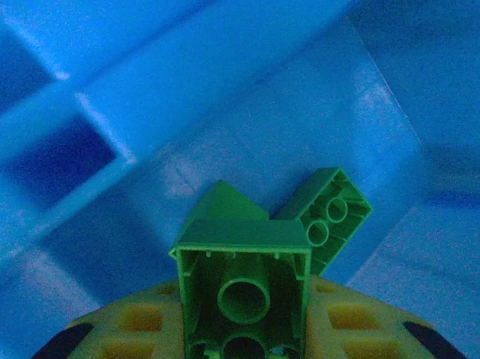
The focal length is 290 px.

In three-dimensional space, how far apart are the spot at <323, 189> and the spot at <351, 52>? 90 millimetres.
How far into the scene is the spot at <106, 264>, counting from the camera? 135 millimetres.
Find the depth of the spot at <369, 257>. 184 millimetres.
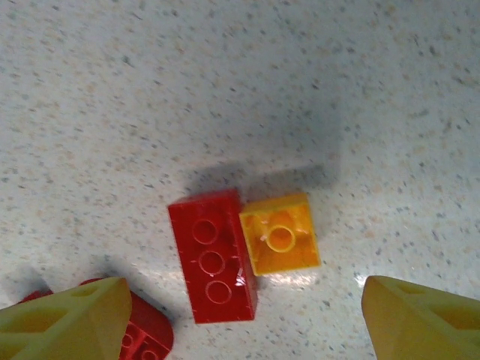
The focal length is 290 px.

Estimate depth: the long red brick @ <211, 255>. 144 millimetres.
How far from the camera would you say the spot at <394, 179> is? 143 millimetres.
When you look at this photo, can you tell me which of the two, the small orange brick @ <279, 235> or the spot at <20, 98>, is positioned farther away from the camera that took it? The spot at <20, 98>.
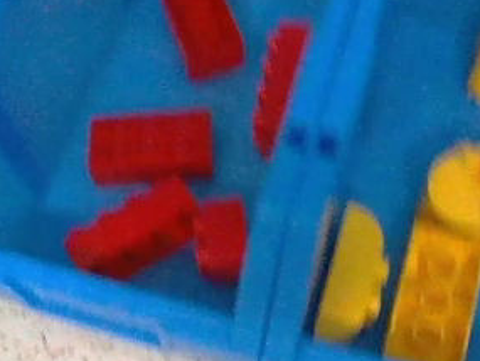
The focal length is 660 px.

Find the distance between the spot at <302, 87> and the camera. 242 millimetres.
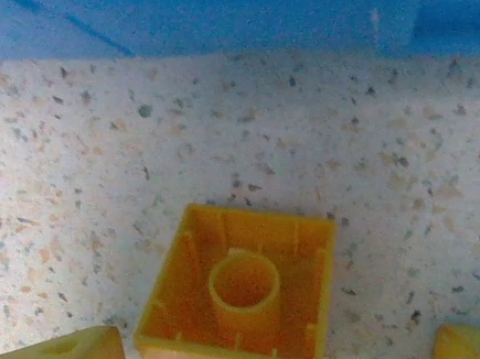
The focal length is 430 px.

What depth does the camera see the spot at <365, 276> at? 93 millimetres.
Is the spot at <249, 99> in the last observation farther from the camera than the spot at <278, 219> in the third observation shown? No.
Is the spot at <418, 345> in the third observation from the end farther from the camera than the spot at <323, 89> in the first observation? No.
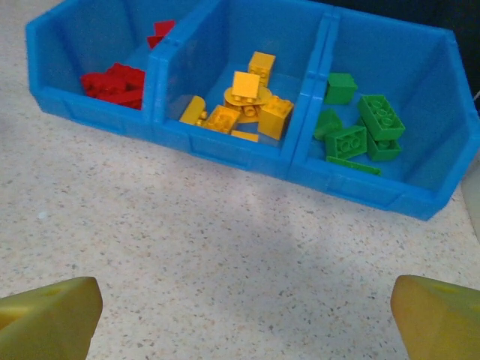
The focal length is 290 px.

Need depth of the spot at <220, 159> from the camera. 325 millimetres.
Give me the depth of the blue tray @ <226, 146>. 307 millimetres.
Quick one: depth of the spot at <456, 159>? 261 millimetres.
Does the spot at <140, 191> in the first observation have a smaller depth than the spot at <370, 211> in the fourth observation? No.
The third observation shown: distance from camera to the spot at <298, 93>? 240 millimetres.
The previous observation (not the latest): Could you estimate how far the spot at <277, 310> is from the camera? 82 millimetres.
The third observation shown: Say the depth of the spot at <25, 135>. 317 millimetres.
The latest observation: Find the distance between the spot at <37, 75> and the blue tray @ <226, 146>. 227 millimetres.
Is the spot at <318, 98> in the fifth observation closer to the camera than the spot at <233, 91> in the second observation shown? No.
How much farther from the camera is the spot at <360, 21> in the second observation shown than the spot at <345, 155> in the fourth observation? 40 millimetres.
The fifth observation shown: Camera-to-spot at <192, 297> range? 265 millimetres.
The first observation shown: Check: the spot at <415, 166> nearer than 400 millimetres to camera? Yes.
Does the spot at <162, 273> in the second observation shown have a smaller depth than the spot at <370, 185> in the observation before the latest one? No.
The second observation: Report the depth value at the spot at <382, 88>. 136 millimetres.
